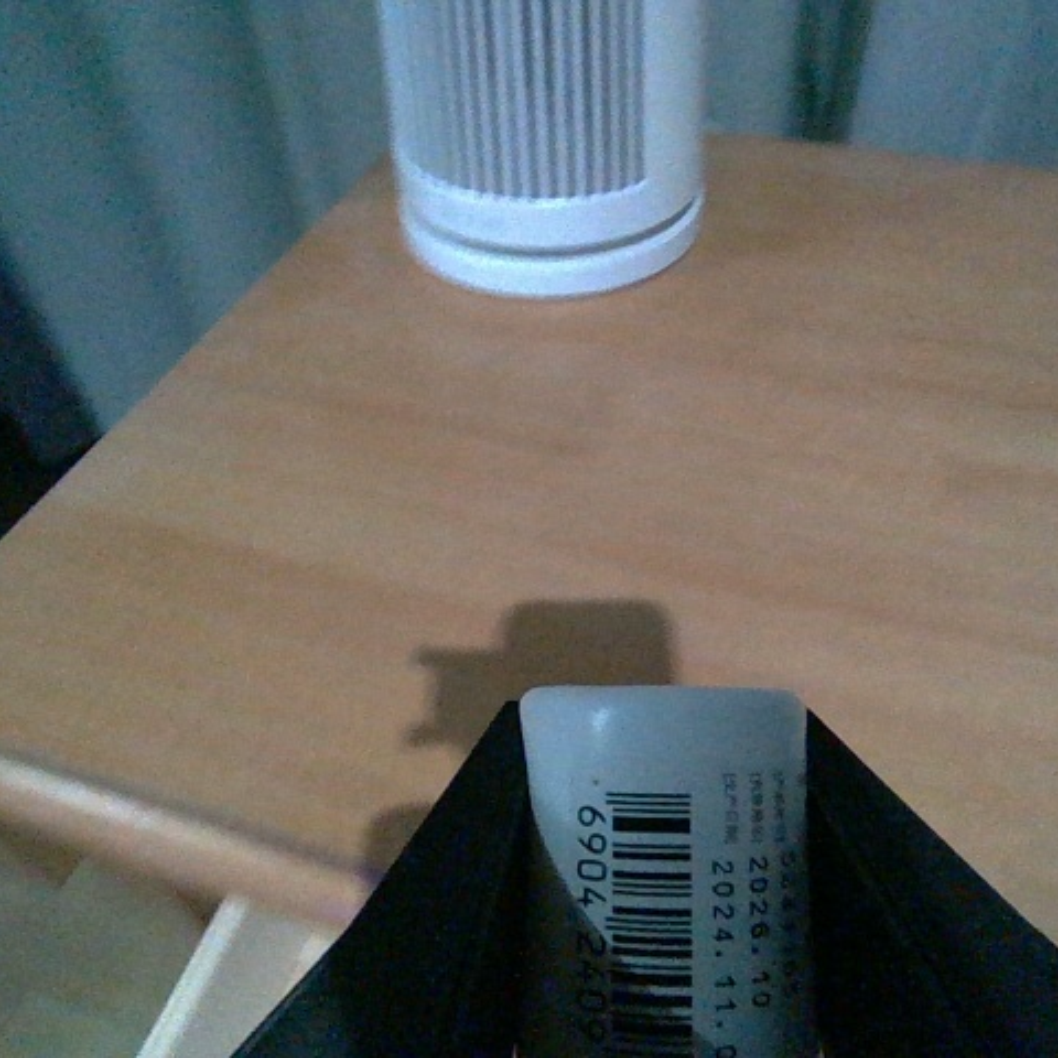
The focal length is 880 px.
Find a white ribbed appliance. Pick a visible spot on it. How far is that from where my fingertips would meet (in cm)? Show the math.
Where the fingertips would meet: at (644, 736), depth ≈ 10.0 cm
White ribbed appliance: at (543, 131), depth ≈ 28.7 cm
Ahead = object depth - fingertip depth = 28.7 - 10.0 = 18.7 cm
Right of the fingertips ≈ -1.9 cm
Down from the fingertips ≈ -15.7 cm
Distance = sqrt(ahead^2 + right^2 + down^2) = sqrt(18.7^2 + (-1.9)^2 + (-15.7)^2) = 24.5 cm
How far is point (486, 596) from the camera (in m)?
0.24
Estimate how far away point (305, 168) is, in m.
0.63
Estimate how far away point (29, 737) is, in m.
0.21
